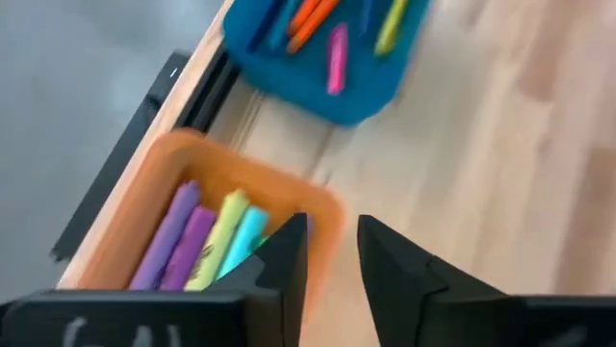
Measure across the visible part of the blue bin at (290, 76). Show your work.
Physical size ≈ 12.1 cm
Edges: (236, 63), (406, 63)
Size in pixels = 406 - 236 = 170 px
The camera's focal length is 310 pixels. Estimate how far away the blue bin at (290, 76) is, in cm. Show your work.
Distance from the camera = focal length × physical size / size in pixels = 310 × 12.1 / 170 = 22.1 cm
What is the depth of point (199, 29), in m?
1.171
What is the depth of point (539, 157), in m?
0.282
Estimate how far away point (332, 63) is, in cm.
26.9
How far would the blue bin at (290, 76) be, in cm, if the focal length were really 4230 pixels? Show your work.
Distance from the camera = focal length × physical size / size in pixels = 4230 × 12.1 / 170 = 301.1 cm
